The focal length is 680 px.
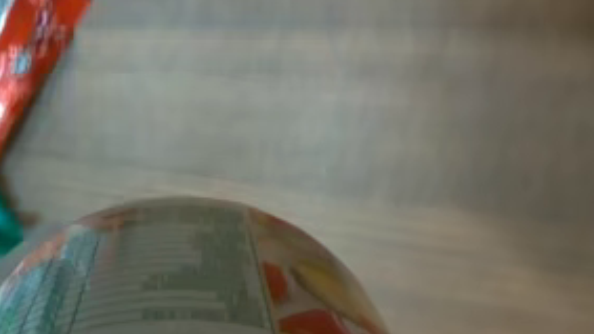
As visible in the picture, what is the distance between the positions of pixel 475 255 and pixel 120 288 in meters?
0.115

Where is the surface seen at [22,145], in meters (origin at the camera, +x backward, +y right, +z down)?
(-0.217, -0.092, -0.007)

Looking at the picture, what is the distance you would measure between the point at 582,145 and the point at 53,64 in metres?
0.131

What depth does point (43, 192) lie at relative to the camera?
9.02 inches

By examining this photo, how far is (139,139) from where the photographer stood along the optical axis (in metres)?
0.193

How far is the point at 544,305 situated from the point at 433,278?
0.026 metres

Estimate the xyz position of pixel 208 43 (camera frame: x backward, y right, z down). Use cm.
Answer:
(-16.3, -2.1, -3.0)

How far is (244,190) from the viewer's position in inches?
7.47

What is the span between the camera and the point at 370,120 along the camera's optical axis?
16.0cm

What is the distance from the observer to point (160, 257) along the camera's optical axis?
0.084 m

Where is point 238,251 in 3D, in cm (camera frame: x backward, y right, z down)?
(-8.8, -0.8, 1.1)

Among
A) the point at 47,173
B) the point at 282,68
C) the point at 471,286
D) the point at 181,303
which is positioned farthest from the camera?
the point at 47,173

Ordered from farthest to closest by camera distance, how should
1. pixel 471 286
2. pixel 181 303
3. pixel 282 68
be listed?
pixel 471 286
pixel 282 68
pixel 181 303

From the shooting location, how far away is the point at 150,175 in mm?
201

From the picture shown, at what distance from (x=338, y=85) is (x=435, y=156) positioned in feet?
0.088

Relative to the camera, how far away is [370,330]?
8.5cm

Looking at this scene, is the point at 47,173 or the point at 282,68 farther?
the point at 47,173

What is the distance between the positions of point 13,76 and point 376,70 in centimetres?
9.8

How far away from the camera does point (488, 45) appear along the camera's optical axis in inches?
5.47

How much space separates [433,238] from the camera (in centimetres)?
17.5

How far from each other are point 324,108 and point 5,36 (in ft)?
0.275

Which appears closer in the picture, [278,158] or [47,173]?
[278,158]

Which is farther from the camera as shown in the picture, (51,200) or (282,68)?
(51,200)
